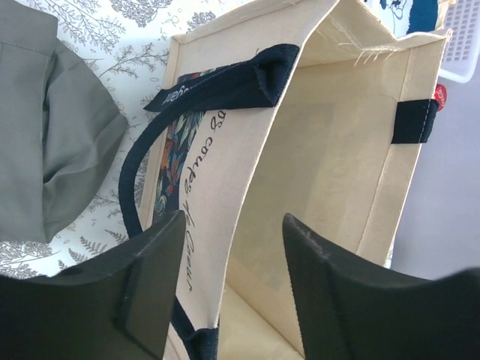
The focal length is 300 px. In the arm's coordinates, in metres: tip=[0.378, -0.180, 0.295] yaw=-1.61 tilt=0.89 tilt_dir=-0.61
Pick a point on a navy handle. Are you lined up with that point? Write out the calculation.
Navy handle: pixel (217, 86)
Spot straight below the gripper: (116, 167)
Error right in the picture ≈ 0.025 m
Error up in the picture ≈ 0.074 m
Picture right, in the arm's axes = (cos(yaw), sin(yaw)) = (cos(-1.61), sin(-1.61)) = (-0.039, -0.999)
Picture up, in the arm's axes = (-sin(yaw), cos(yaw)) = (0.999, -0.039)
Move = error right * picture right + error up * picture up = 0.025 * (-0.039, -0.999) + 0.074 * (0.999, -0.039) = (0.073, -0.028) m
Target = tip + move = (0.378, -0.180) + (0.073, -0.028) = (0.451, -0.208) m
Length of the move = sqrt(0.073^2 + (-0.028)^2) = 0.078 m
Lined up (within 0.02 m)? 0.078 >= 0.02, so no
